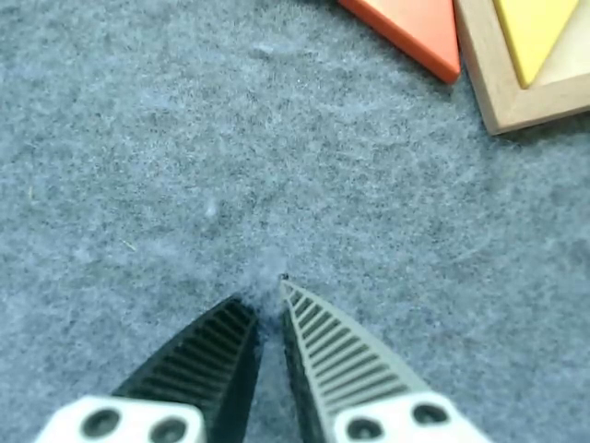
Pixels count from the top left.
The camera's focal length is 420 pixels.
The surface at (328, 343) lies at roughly 10 centimeters from the camera.
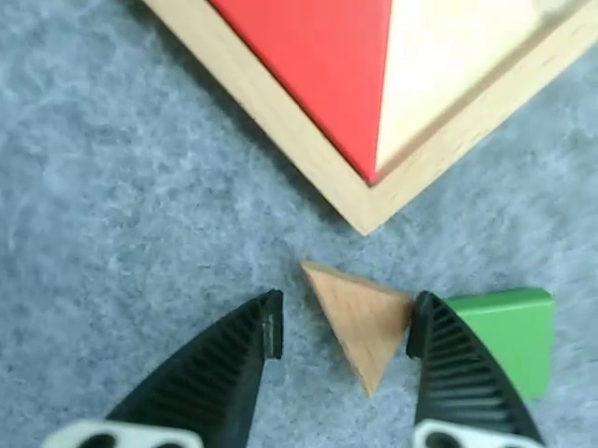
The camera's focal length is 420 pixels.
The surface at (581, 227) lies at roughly 13 centimeters from the camera.
